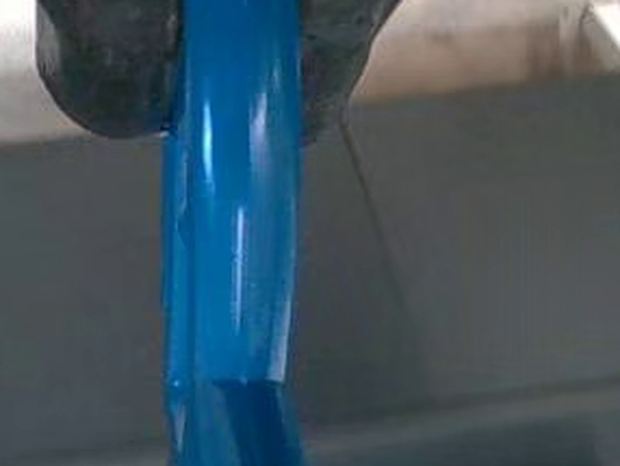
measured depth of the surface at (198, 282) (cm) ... 7
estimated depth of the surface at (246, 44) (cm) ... 6
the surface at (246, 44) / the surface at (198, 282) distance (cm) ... 2
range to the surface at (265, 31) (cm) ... 6
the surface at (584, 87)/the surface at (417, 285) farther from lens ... surface at (584, 87)
